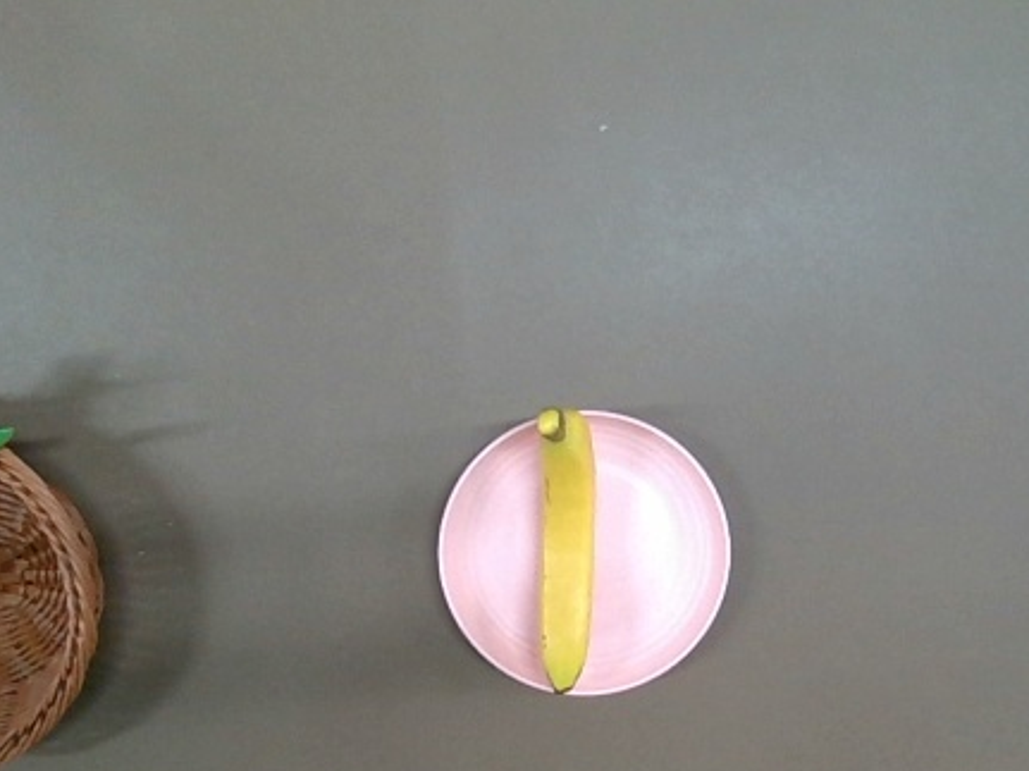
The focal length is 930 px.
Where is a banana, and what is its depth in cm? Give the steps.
Pixel: (564, 428)
Edges: (566, 409), (569, 690)
Size in the image = √((569 - 566)² + (690 - 409)²) = 281 px
Real size ≈ 18.9 cm
Depth = focal length · real size / size in the image = 930 · 18.9 / 281 = 62.6 cm
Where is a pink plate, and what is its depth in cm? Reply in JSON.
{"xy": [664, 535], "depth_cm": 64.2}
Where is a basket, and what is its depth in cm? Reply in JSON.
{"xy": [5, 655], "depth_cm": 62.1}
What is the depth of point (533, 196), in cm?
61.0
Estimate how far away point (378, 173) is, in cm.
60.3
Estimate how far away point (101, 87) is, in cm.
58.7
